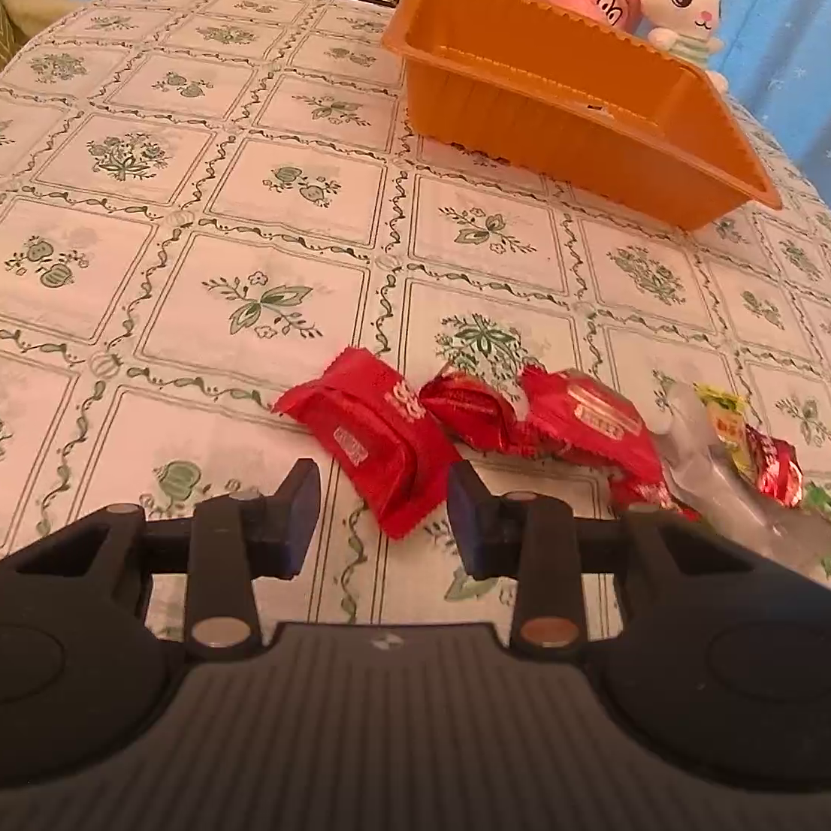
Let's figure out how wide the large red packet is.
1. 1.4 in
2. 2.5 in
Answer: 1
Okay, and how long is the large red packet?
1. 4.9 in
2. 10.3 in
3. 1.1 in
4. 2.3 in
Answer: 4
